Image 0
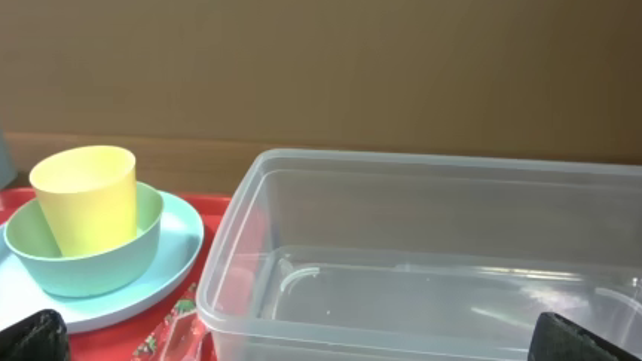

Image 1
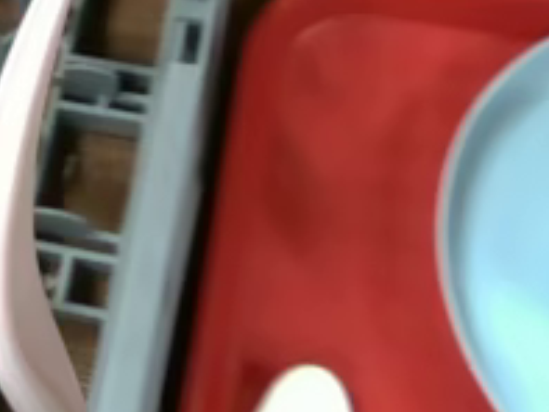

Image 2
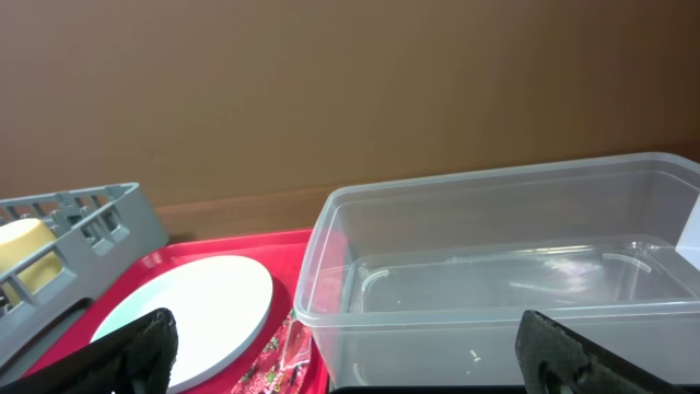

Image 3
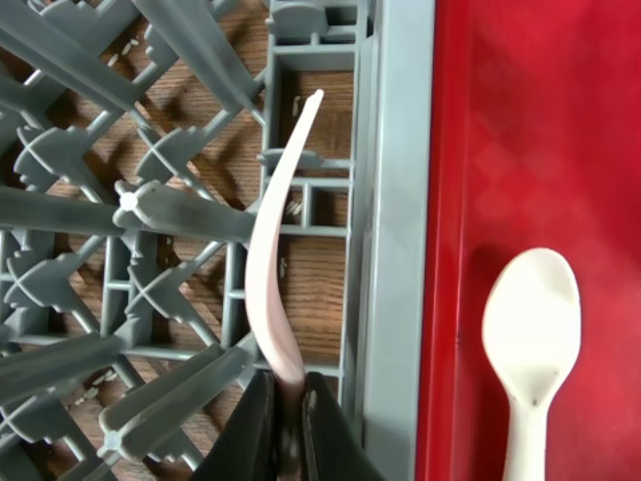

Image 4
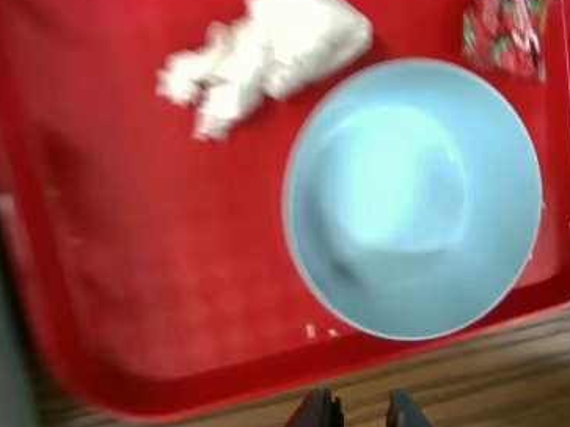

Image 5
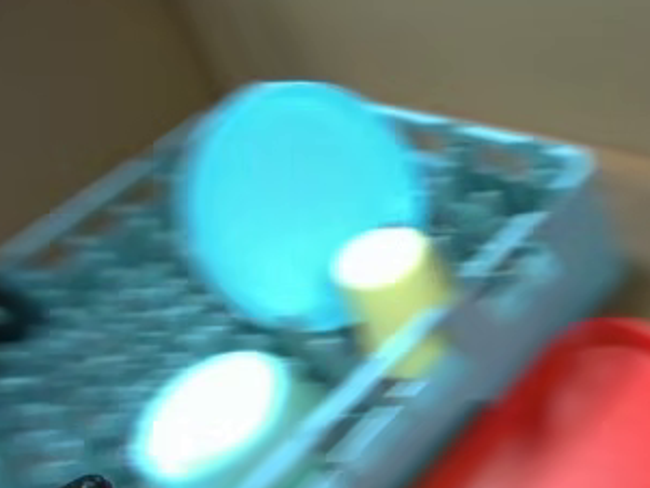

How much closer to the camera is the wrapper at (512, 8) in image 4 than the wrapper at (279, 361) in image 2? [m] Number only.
0.041
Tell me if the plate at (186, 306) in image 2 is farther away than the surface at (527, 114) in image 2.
No
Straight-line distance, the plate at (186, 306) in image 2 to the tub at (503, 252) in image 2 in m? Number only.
0.351
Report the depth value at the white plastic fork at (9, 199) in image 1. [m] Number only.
0.087
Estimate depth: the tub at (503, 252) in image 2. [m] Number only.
0.374
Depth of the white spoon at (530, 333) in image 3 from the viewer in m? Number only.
0.164
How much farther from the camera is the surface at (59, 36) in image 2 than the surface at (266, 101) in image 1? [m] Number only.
0.221
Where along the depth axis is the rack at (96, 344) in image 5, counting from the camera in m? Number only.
0.675
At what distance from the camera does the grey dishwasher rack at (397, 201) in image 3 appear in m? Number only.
0.081
